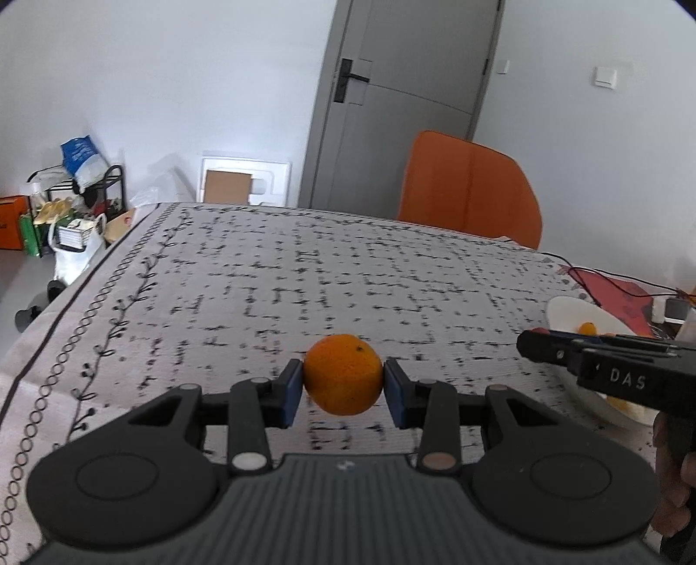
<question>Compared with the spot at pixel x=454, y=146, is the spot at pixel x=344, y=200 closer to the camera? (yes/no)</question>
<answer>No</answer>
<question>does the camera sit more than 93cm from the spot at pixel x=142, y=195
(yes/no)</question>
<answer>Yes</answer>
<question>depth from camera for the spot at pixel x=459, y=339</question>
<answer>In this image, the depth of the spot at pixel x=459, y=339 is roughly 28.3cm.</answer>
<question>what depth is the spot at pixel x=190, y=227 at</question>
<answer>From the lens, the spot at pixel x=190, y=227 is about 36.3cm away.</answer>
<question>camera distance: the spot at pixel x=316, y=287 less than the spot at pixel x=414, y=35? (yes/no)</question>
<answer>Yes</answer>
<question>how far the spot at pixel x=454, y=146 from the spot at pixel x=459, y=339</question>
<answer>The spot at pixel x=454, y=146 and the spot at pixel x=459, y=339 are 64.7cm apart.</answer>
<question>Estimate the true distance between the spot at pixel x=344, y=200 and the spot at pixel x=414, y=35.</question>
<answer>The spot at pixel x=344, y=200 and the spot at pixel x=414, y=35 are 100.0cm apart.</answer>
